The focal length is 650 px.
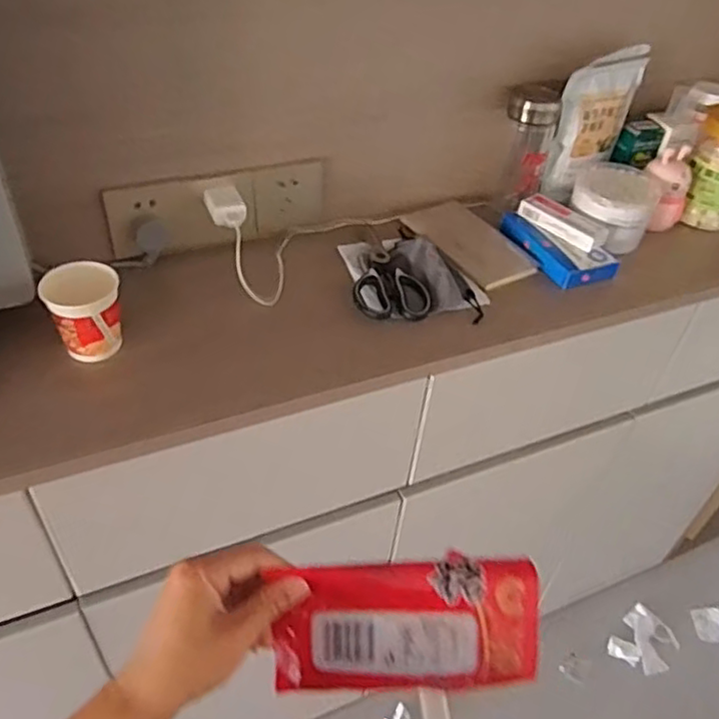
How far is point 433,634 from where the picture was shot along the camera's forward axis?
39.8 cm

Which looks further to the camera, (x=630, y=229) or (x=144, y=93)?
(x=630, y=229)

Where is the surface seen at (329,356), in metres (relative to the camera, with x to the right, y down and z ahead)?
(-0.032, -0.003, 0.701)

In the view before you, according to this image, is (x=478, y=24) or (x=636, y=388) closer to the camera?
(x=478, y=24)

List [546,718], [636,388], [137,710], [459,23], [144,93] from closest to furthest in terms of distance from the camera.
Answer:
[137,710] < [144,93] < [459,23] < [636,388] < [546,718]

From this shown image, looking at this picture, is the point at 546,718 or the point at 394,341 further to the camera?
the point at 546,718

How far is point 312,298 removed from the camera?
29.05 inches

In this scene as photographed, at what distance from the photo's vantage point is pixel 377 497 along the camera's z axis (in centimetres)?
81.8

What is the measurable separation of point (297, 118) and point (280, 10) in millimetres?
115

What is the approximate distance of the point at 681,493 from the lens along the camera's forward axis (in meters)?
1.318

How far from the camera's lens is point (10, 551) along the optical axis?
0.705 m

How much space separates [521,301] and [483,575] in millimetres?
435

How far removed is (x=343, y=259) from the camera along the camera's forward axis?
0.789 m

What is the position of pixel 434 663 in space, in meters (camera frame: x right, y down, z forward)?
(0.045, 0.184, 0.397)

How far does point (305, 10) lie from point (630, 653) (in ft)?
4.551

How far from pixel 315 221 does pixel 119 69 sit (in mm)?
276

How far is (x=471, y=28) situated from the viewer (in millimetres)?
781

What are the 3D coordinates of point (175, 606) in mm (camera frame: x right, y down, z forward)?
(-102, 137, 362)

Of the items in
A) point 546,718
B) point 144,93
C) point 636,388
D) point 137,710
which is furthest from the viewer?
point 546,718

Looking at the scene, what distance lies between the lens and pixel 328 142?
2.624 ft

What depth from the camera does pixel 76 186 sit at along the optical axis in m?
0.691

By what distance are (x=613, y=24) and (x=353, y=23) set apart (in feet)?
1.196

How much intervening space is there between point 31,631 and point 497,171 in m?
0.790
